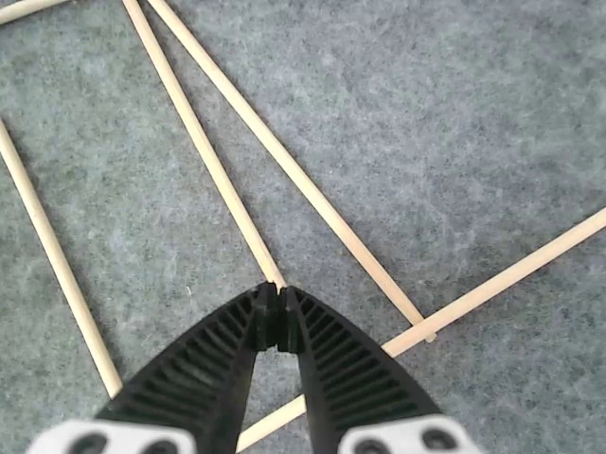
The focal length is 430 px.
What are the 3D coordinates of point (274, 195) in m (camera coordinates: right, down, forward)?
(-0.015, -0.013, 0.170)

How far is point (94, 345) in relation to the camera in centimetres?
16.8

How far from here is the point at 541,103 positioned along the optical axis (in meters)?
0.164

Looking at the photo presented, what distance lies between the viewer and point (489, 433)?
152 millimetres

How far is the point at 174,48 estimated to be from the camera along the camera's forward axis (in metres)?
0.182

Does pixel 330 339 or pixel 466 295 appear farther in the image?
pixel 466 295

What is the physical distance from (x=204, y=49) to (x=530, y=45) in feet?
0.431

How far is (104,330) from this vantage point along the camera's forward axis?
0.170 m

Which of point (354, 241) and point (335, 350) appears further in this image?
point (354, 241)

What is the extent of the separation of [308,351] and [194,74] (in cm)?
13.1

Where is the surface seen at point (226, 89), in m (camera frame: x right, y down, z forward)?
(-0.035, -0.056, 0.175)

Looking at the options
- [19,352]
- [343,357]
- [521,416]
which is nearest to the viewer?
[343,357]

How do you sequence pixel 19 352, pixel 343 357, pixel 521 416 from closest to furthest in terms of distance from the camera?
pixel 343 357, pixel 521 416, pixel 19 352

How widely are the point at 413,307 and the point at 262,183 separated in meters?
0.075

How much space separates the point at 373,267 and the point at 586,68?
0.365 ft

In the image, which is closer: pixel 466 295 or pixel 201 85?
pixel 466 295

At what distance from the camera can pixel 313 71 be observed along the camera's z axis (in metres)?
0.175

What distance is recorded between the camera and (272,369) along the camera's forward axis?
6.38 inches

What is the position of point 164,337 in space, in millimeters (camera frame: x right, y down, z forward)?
(-58, 43, 168)

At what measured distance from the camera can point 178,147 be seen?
17.6 cm

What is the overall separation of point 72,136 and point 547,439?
0.218 m

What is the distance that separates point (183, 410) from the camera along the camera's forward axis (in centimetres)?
8.2

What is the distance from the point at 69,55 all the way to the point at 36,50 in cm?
1.6
